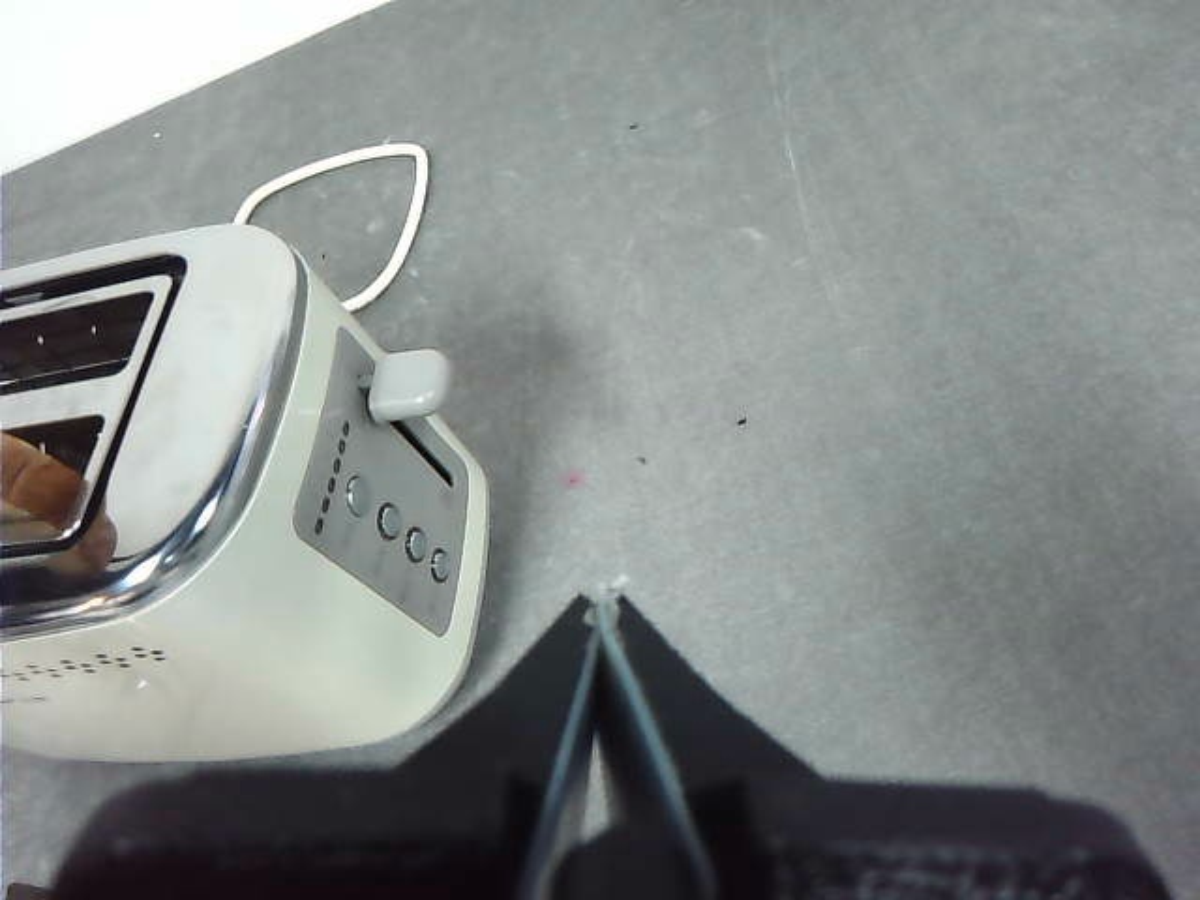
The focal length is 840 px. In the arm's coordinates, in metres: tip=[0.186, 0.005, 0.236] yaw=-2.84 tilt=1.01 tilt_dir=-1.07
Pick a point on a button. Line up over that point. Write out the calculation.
Button: at (389, 522)
Where the gripper would land: (794, 854)
Offset right in the image ≈ -0.123 m
Offset up in the image ≈ 0.099 m
Image right, in the arm's axes = (cos(yaw), sin(yaw)) = (cos(-2.84), sin(-2.84)) = (-0.955, -0.297)
Image up, in the arm's axes = (-sin(yaw), cos(yaw)) = (0.297, -0.955)
Move = offset right · image right + offset up · image up = -0.123 · (-0.955, -0.297) + 0.099 · (0.297, -0.955) = (0.147, -0.058) m
Goal = tip + move = (0.186, 0.005) + (0.147, -0.058) = (0.333, -0.053) m
Distance to move = √(0.147² + (-0.058)²) = 0.158 m
Lined up before the move (within 0.02 m)? 0.158 ≥ 0.02, so no
